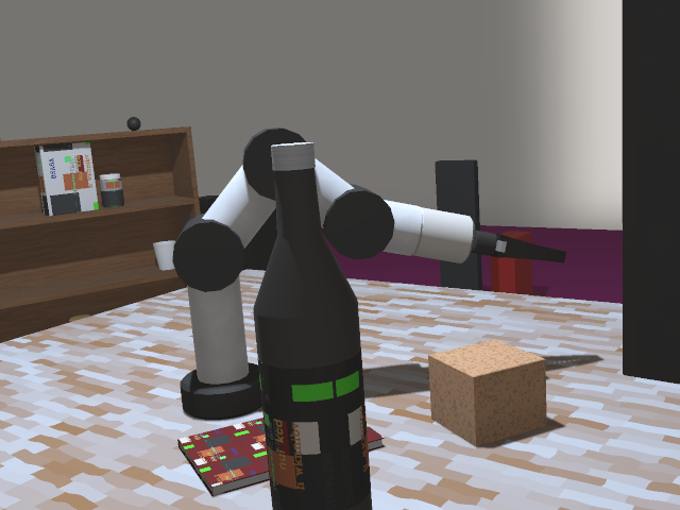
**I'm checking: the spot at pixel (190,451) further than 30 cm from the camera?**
Yep

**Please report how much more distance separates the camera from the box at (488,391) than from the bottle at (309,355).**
19.4 cm

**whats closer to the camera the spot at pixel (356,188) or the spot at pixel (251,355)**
The spot at pixel (356,188)

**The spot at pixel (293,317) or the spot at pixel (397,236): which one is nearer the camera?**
The spot at pixel (293,317)

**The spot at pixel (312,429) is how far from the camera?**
52.4 cm

